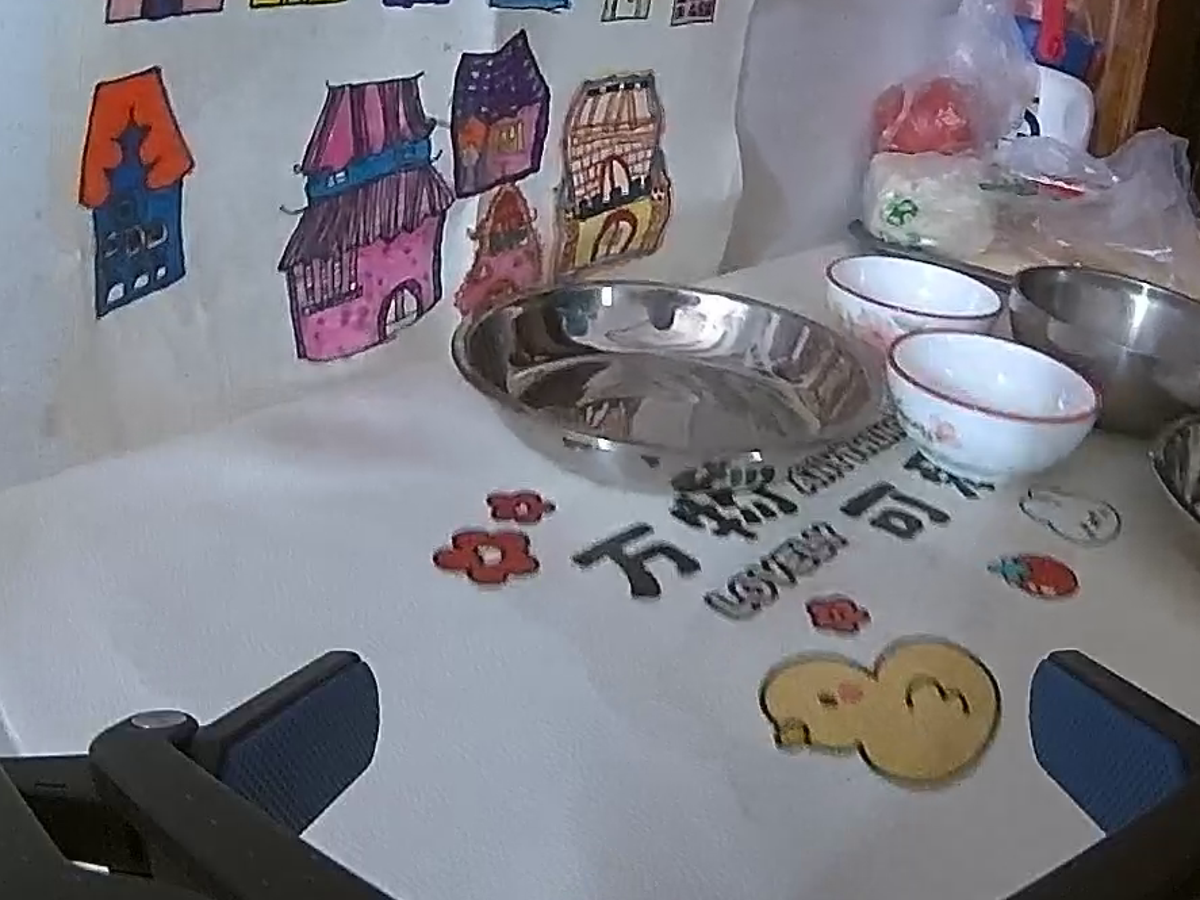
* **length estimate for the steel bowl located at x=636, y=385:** 16.1cm
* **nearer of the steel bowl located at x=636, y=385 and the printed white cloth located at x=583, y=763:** the printed white cloth
